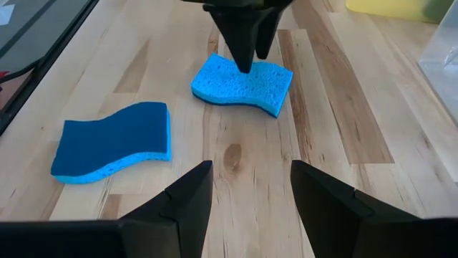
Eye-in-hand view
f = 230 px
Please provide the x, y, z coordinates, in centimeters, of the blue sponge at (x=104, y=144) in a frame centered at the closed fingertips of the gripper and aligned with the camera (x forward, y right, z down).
(11.1, -13.4, -0.4)
